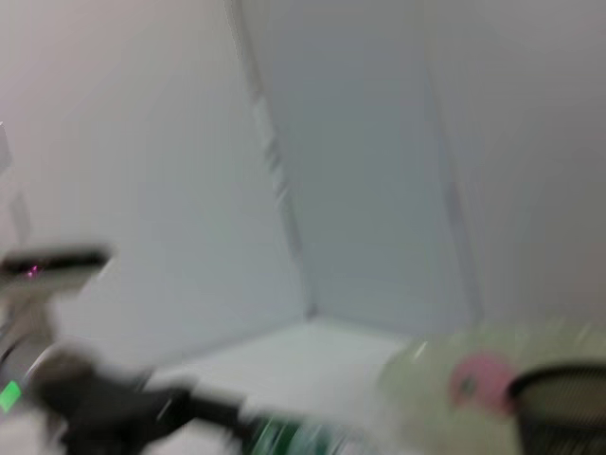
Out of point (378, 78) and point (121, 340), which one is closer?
point (378, 78)

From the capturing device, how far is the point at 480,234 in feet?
2.092

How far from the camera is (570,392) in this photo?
1.091 ft

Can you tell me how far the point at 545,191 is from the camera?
0.558 meters

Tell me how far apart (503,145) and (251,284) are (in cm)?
51.2

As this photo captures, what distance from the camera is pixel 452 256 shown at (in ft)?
2.245

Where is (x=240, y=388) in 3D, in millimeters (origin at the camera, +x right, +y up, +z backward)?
(-88, -202, -732)

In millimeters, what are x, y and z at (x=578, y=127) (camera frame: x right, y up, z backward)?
(239, 91, -516)

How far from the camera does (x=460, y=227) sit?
2.163 ft

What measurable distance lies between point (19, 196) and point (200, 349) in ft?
1.151

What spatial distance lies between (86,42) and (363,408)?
2.106 ft

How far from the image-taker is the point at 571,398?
12.96 inches

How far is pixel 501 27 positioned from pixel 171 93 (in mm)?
528

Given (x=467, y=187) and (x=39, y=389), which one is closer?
(x=39, y=389)

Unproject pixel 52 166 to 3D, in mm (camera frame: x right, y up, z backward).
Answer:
(-363, 89, -818)

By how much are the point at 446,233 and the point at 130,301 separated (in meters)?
0.485

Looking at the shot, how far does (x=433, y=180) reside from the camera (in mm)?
678

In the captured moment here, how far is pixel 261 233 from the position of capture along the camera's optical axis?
97.3cm

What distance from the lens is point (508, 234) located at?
23.86 inches

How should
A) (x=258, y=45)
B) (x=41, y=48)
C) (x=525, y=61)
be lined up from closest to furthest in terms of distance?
(x=525, y=61)
(x=41, y=48)
(x=258, y=45)

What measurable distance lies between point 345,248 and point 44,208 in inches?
17.16

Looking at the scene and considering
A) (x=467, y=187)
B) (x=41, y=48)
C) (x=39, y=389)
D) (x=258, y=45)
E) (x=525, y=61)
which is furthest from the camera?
(x=258, y=45)

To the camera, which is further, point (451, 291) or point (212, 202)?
point (212, 202)
